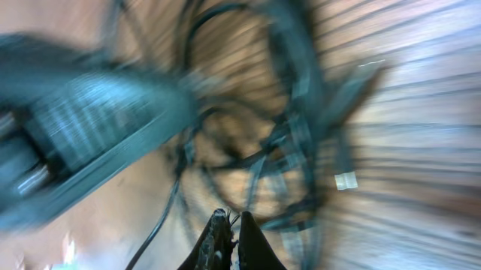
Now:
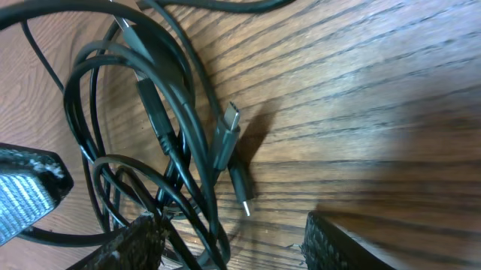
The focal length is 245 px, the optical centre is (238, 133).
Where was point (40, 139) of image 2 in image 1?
hidden
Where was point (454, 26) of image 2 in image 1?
out of view
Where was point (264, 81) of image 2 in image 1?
[394, 26]
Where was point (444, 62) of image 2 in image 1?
out of view
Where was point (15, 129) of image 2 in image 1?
hidden
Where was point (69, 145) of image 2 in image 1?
hidden
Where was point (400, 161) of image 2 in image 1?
out of view
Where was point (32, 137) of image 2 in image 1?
hidden
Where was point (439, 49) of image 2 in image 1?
out of view
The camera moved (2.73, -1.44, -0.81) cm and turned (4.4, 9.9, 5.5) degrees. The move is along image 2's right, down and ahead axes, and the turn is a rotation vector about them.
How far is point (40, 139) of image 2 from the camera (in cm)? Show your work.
Same point in image 1: hidden, so can't triangulate
Depth ≈ 29.4 cm
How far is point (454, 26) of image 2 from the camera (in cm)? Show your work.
Same point in image 1: out of view, so can't triangulate
Depth ≈ 7.4 cm
